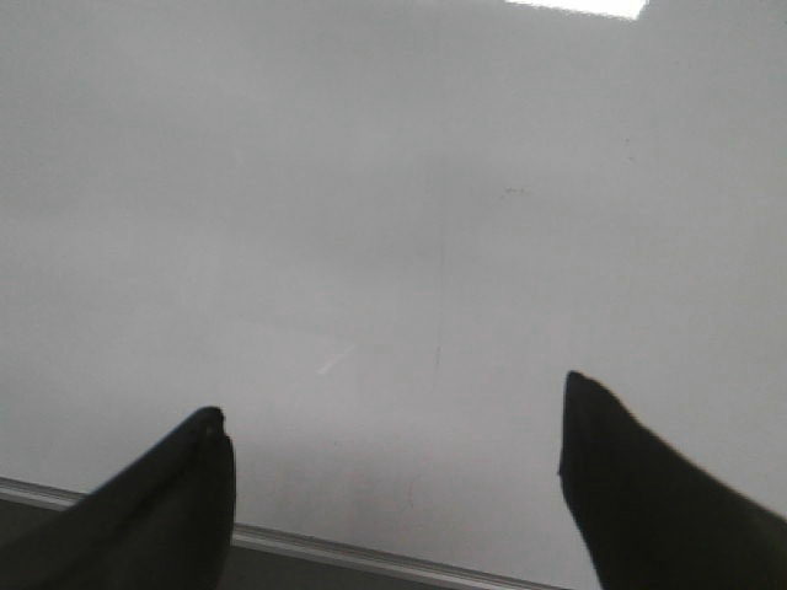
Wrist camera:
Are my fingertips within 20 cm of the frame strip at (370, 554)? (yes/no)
no
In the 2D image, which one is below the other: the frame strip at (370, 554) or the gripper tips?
the frame strip at (370, 554)
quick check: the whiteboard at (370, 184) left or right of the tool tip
left
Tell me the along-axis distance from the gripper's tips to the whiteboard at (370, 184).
187 mm
